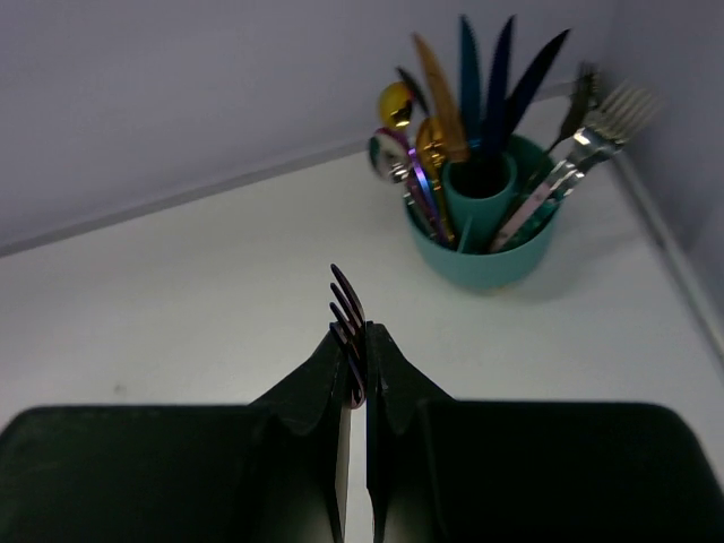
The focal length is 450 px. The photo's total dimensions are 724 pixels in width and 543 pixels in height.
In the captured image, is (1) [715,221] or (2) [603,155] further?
(1) [715,221]

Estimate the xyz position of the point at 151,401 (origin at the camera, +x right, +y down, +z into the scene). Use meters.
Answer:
(-0.239, 0.152, 0.512)

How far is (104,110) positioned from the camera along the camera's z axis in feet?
1.77

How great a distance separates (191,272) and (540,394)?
439 mm

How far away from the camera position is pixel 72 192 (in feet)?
2.14

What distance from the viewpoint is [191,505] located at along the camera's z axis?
0.03 meters

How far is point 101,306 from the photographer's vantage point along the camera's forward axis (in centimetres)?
59.7

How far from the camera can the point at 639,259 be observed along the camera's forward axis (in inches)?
17.53

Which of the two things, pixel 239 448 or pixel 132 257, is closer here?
pixel 239 448

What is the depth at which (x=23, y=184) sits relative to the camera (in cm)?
63.0

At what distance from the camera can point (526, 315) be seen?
0.45m

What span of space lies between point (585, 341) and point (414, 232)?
194 mm

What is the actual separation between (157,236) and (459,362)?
0.45m

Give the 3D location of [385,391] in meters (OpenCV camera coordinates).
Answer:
(0.005, 0.023, 0.084)

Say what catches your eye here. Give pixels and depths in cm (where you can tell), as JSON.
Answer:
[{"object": "back wall", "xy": [226, 91], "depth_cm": 53.8}, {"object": "dark fork", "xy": [346, 301]}, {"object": "teal caddy", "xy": [487, 261], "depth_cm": 40.2}]

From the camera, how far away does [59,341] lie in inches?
23.11

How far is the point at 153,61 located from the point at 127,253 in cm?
26.9

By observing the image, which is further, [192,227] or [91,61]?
[192,227]
